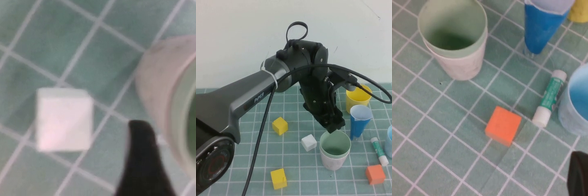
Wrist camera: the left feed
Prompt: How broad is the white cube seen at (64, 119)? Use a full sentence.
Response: Measured across, the white cube seen at (64, 119) comes to 35 millimeters.

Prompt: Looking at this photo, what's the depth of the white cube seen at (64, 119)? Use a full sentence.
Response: The white cube seen at (64, 119) appears at a camera distance of 222 millimeters.

